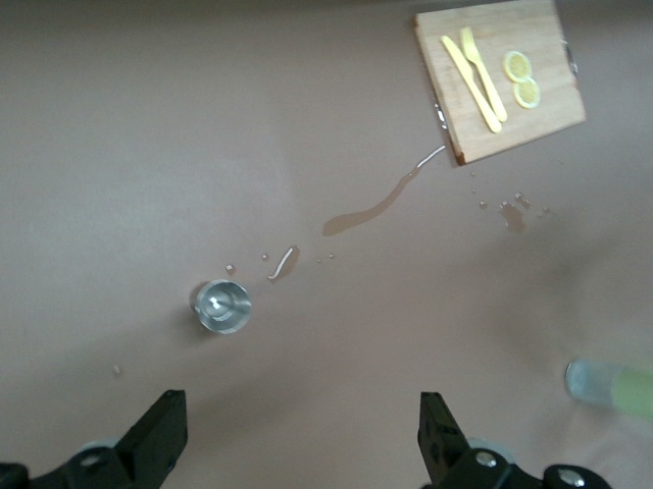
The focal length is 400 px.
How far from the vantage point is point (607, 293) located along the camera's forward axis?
2.536 ft

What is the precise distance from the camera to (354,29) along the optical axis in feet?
1.84

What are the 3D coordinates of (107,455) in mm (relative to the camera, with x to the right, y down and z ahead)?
(-59, 55, 104)

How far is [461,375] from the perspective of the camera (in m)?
0.61

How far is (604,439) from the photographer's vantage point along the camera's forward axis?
0.75m

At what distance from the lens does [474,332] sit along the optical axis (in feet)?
2.06

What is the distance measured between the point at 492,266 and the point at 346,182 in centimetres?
29.2

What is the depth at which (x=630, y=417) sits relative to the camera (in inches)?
30.87

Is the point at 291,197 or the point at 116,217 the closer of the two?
the point at 116,217

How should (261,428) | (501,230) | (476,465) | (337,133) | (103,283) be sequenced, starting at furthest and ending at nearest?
(501,230) → (337,133) → (261,428) → (103,283) → (476,465)

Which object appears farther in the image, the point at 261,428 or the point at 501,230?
the point at 501,230

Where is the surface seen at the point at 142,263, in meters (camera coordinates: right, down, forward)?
(-0.207, 0.016, 0.433)

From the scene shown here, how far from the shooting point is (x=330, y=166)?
53.5 centimetres

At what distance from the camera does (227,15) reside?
0.49 meters

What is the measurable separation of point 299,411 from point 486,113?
528mm

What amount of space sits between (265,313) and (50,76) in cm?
34.3

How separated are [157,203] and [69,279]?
118 mm
